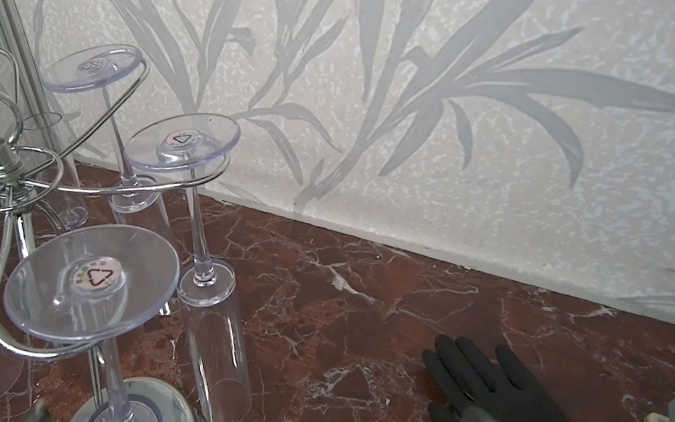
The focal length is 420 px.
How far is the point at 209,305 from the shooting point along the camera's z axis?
0.962 feet

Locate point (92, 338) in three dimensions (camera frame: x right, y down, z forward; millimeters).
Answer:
(-93, 46, 145)

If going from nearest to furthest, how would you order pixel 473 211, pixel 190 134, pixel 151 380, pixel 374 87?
pixel 190 134 → pixel 151 380 → pixel 374 87 → pixel 473 211

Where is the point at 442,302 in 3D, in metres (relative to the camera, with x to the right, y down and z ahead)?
(0.133, 0.114, 0.612)

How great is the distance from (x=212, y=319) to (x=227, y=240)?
0.37 metres

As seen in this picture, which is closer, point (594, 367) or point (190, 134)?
point (190, 134)

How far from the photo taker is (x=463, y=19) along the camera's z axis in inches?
21.05

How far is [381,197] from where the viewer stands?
2.290 ft

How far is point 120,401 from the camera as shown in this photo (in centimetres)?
20.9

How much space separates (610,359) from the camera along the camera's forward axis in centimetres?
57.6

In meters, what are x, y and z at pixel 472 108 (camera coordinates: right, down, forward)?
(0.168, -0.127, 0.591)

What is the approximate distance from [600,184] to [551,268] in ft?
0.45

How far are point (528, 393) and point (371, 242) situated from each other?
0.909 ft

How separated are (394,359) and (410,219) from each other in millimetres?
235

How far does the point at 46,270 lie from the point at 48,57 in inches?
31.03

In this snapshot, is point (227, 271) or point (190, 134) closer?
point (190, 134)

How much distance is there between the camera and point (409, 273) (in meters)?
0.65

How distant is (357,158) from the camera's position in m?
0.67

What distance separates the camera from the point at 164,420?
1.381ft

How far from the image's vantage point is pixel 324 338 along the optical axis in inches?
21.46

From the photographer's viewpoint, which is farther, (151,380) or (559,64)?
(559,64)

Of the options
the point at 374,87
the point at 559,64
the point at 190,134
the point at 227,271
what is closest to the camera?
the point at 190,134

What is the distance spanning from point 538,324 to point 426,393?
18.9 cm
